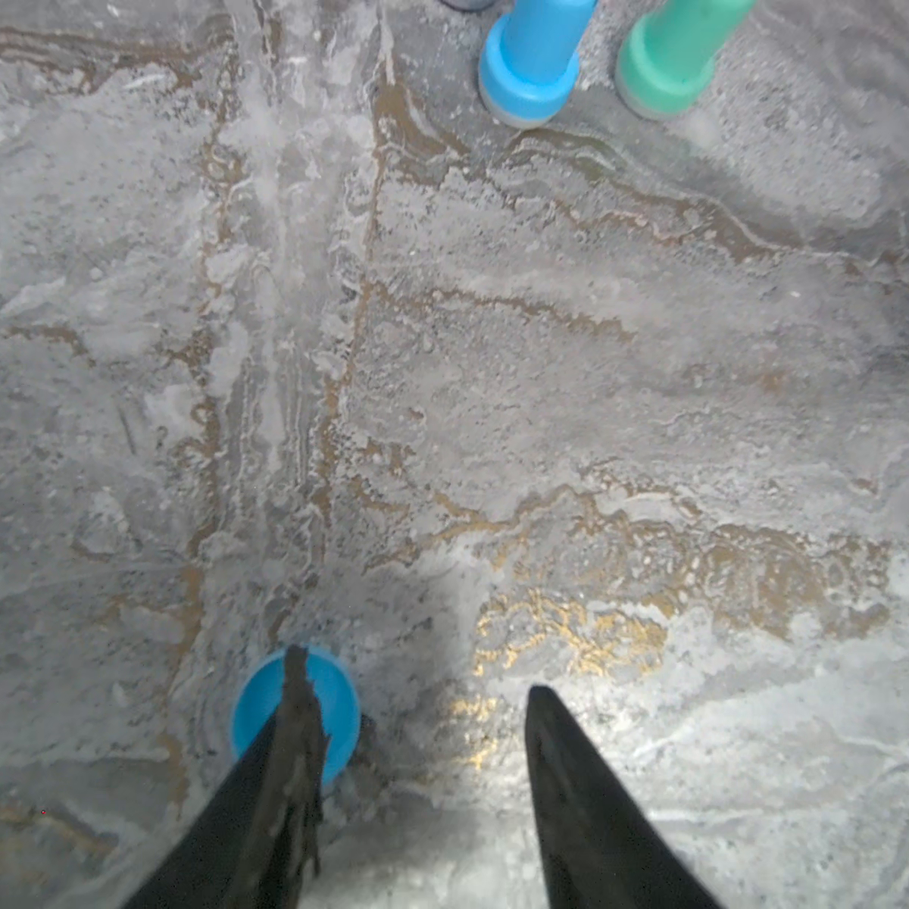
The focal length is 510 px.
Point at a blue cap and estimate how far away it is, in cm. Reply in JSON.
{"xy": [526, 61], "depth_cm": 12.7}
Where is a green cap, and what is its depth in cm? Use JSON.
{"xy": [678, 35], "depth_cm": 12.9}
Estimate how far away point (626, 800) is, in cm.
6.6
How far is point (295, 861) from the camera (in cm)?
8.2
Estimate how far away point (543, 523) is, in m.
0.13
